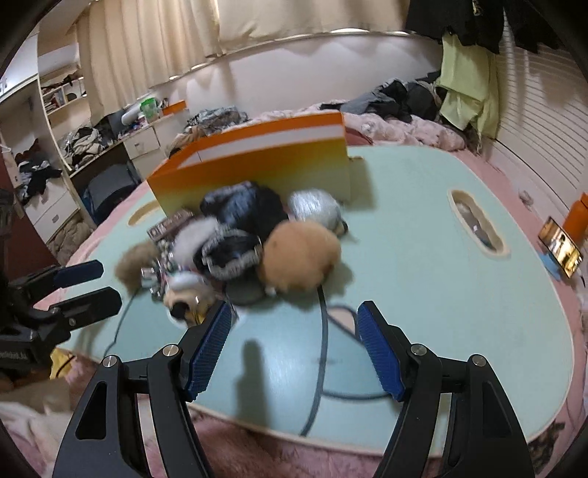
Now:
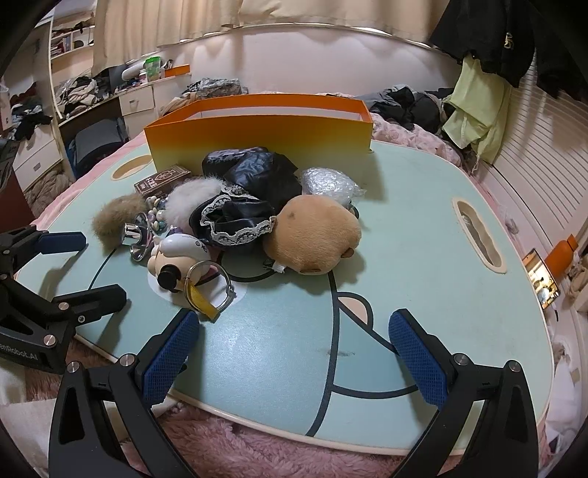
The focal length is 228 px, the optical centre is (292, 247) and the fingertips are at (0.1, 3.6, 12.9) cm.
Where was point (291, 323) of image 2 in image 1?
[286, 338]
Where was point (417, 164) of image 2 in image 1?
[410, 162]
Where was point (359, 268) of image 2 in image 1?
[348, 280]
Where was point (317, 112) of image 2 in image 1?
[298, 136]
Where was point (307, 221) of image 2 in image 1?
[287, 247]
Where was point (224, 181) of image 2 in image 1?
[218, 221]
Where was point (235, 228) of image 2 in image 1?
[226, 264]
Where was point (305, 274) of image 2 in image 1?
[293, 293]
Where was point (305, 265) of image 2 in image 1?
[291, 286]
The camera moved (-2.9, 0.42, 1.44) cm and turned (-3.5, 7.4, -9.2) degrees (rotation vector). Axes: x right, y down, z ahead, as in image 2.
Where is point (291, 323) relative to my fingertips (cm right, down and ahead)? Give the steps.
Match in image 1: (286, 338)
Lens distortion: small
With the camera's turn undone = (286, 338) rotated by (3.5, -7.4, 9.2) degrees = (243, 319)
Parallax in x = 243 - 291 = -48 px
Pixels from centre = 243 - 292 = -49 px
Depth = (focal length * move right - pixels from centre * move ahead) / parallax = (228 * (-2.9) - (-49) * 1.44) / (-48) = (-661.2 - (-70.56)) / (-48) = -590.64 / (-48) = 12.3 cm
Right of the camera: about -0.1 cm
Down from the camera: about 4.3 cm
From the fingertips = (right, down, depth) - fingertips = (-0.1, 4.3, 12.3) - (0.1, 3.6, 12.9) = (-0.2, 0.7, -0.6) cm
Between the fingers? yes
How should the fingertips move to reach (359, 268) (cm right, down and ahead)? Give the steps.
Match in image 1: (348, 280)
Lens distortion: small
With the camera's turn undone = (348, 280) rotated by (3.5, -7.4, 9.2) degrees = (313, 271)
Parallax in x = 313 - 359 = -46 px
Pixels from centre = 313 - 292 = 21 px
Depth = (focal length * move right - pixels from centre * move ahead) / parallax = (228 * (-2.9) - 21 * 1.44) / (-46) = (-661.2 - 30.24) / (-46) = -691.44 / (-46) = 15.0 cm
Right of the camera: about 4.6 cm
Down from the camera: about 1.4 cm
From the fingertips = (right, down, depth) - fingertips = (4.6, 1.4, 15.0) - (0.1, 3.6, 12.9) = (4.5, -2.2, 2.1) cm
Between the fingers? no
